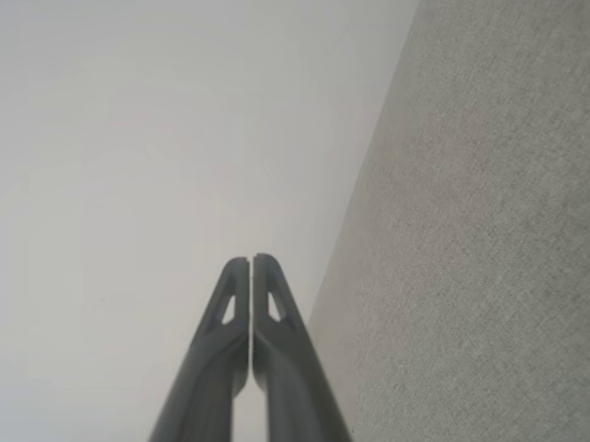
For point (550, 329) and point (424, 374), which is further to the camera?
point (424, 374)

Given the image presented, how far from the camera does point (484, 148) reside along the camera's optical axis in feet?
0.809

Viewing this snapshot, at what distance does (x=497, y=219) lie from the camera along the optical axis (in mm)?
228

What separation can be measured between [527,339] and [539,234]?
48mm

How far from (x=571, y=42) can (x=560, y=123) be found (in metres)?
0.037

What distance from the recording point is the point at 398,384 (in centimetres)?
31.3

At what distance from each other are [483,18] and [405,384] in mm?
247

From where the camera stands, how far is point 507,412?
21.1 cm

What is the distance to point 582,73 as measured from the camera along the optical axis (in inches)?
7.29

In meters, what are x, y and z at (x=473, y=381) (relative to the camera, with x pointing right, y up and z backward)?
(0.093, -0.085, -0.234)

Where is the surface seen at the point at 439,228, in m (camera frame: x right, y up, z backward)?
(0.093, -0.004, -0.283)

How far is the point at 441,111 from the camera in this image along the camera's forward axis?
304 mm

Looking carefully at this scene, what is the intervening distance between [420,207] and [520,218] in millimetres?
101

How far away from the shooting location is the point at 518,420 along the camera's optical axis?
0.204m

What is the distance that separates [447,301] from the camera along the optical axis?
26.5cm

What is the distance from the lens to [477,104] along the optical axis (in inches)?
10.21

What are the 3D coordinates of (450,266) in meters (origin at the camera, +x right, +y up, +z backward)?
(0.094, -0.027, -0.267)

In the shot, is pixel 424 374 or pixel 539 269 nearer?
pixel 539 269

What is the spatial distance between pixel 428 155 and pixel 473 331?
0.423 ft

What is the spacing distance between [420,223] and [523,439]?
0.146 m

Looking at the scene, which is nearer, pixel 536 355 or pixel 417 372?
pixel 536 355
